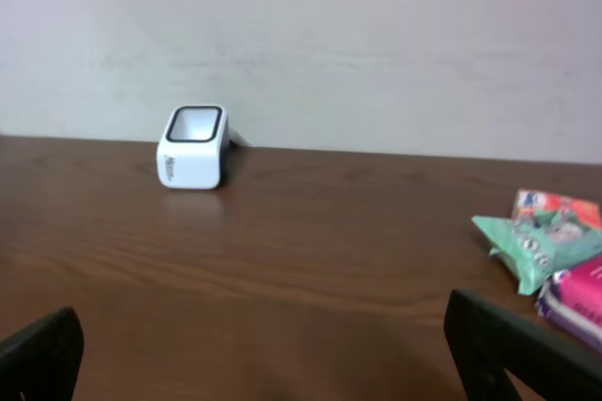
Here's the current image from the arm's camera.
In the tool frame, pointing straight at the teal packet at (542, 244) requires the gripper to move down.
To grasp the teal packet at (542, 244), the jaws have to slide right.
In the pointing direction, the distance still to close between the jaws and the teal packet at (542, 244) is 20 centimetres.
